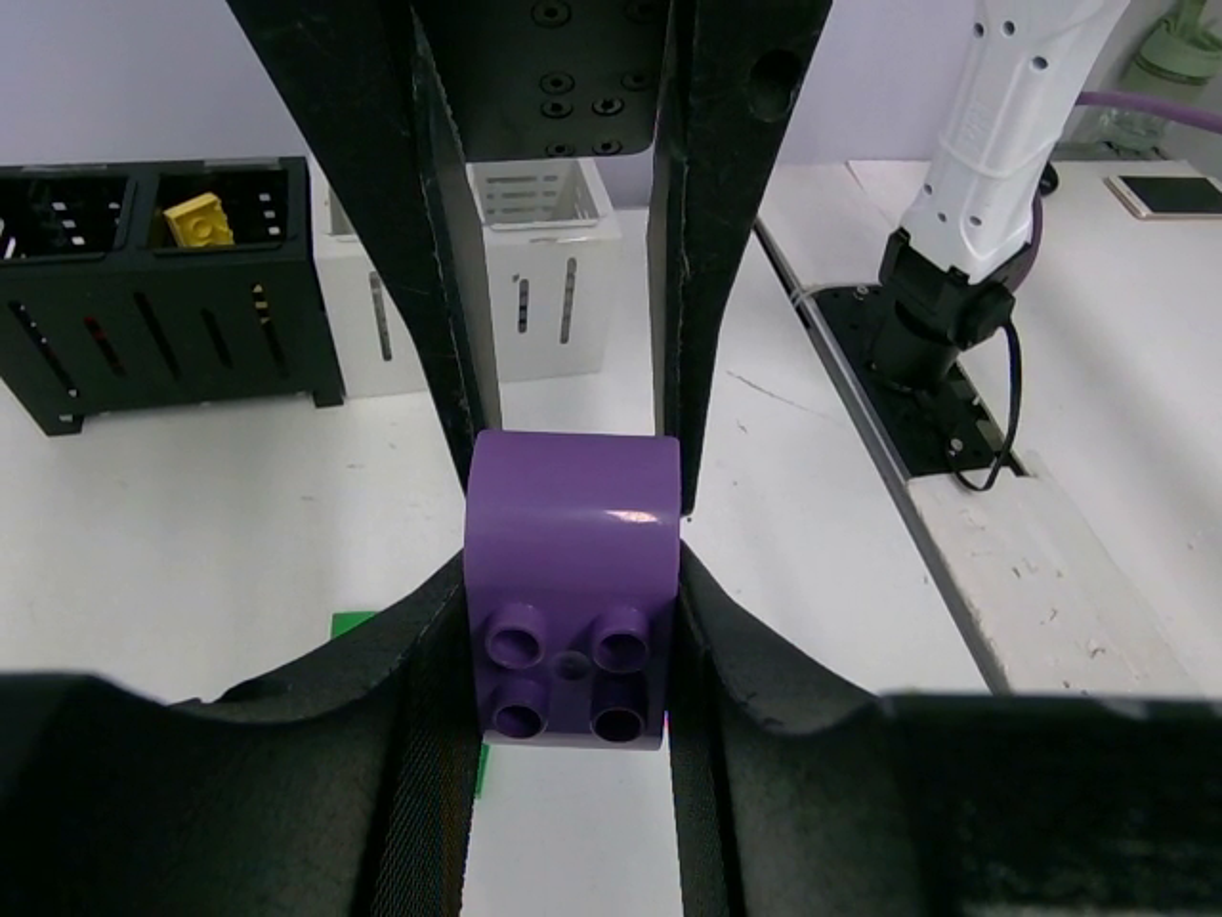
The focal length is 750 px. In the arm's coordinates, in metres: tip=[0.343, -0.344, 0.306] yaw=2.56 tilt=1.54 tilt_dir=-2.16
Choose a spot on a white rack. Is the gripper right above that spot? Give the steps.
White rack: pixel (547, 247)
Spot straight below the gripper: (578, 552)
Offset right in the picture ≈ -0.022 m
Offset up in the picture ≈ 0.314 m
Picture right, in the arm's axes = (cos(yaw), sin(yaw)) = (cos(2.56), sin(2.56)) = (-0.836, 0.549)
Picture up, in the arm's axes = (-sin(yaw), cos(yaw)) = (-0.549, -0.836)
Move = offset right · picture right + offset up · picture up = -0.022 · (-0.836, 0.549) + 0.314 · (-0.549, -0.836) = (-0.154, -0.275) m
Target = tip + move = (0.343, -0.344) + (-0.154, -0.275) = (0.189, -0.619) m
Distance to move = √((-0.154)² + (-0.275)²) = 0.315 m
Lined up (within 0.02 m)? 0.315 ≥ 0.02, so no
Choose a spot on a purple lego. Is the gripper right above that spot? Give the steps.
Purple lego: pixel (573, 554)
Spot straight below the gripper: (578, 552)
Offset right in the picture ≈ -0.002 m
Offset up in the picture ≈ -0.021 m
Picture right, in the arm's axes = (cos(yaw), sin(yaw)) = (cos(2.56), sin(2.56)) = (-0.836, 0.549)
Picture up, in the arm's axes = (-sin(yaw), cos(yaw)) = (-0.549, -0.836)
Move = offset right · picture right + offset up · picture up = -0.002 · (-0.836, 0.549) + (-0.021) · (-0.549, -0.836) = (0.013, 0.016) m
Target = tip + move = (0.343, -0.344) + (0.013, 0.016) = (0.356, -0.328) m
Distance to move = √(0.013² + 0.016²) = 0.021 m
Lined up (within 0.02 m)? 0.021 ≥ 0.02, so no
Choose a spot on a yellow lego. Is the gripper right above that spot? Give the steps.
Yellow lego: pixel (197, 220)
Spot straight below the gripper: (578, 552)
Offset right in the picture ≈ -0.241 m
Offset up in the picture ≈ 0.324 m
Picture right, in the arm's axes = (cos(yaw), sin(yaw)) = (cos(2.56), sin(2.56)) = (-0.836, 0.549)
Picture up, in the arm's axes = (-sin(yaw), cos(yaw)) = (-0.549, -0.836)
Move = offset right · picture right + offset up · picture up = -0.241 · (-0.836, 0.549) + 0.324 · (-0.549, -0.836) = (0.024, -0.403) m
Target = tip + move = (0.343, -0.344) + (0.024, -0.403) = (0.367, -0.747) m
Distance to move = √(0.024² + (-0.403)²) = 0.404 m
Lined up (within 0.02 m)? 0.404 ≥ 0.02, so no
